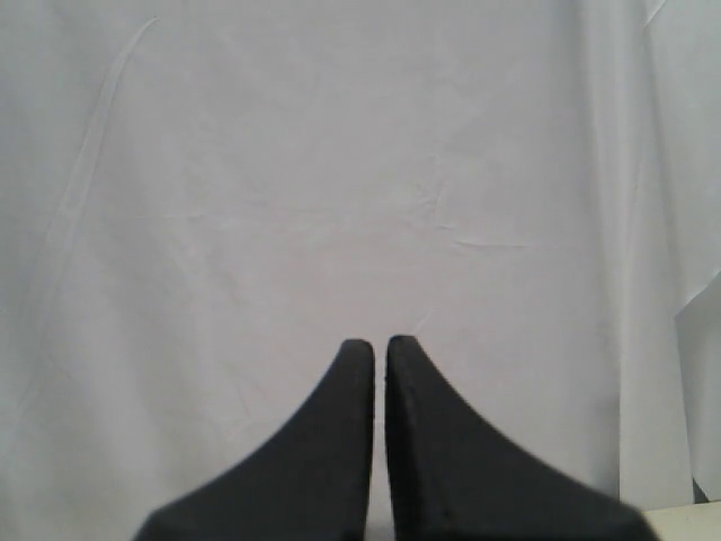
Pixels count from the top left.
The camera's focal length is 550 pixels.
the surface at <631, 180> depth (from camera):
65.9 centimetres
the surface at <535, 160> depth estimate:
68.1 centimetres
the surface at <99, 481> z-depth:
72.4 centimetres
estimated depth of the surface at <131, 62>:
64.7 centimetres
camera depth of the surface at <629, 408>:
71.9 centimetres
